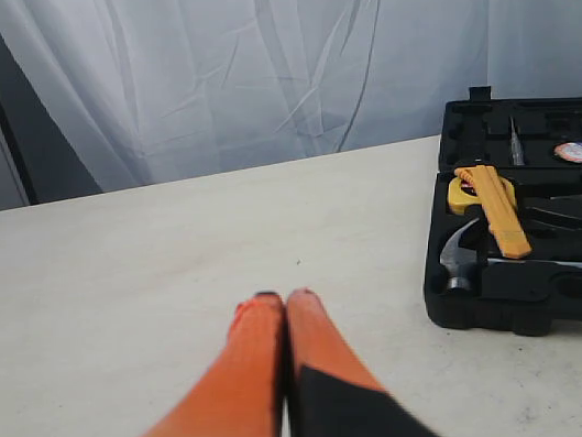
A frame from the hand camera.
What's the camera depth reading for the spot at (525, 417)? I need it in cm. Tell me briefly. Around 35.8 centimeters.
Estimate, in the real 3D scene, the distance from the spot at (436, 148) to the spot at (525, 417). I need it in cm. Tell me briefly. 37.9 centimeters or so.
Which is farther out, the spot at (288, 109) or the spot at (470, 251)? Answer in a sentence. It's the spot at (288, 109).
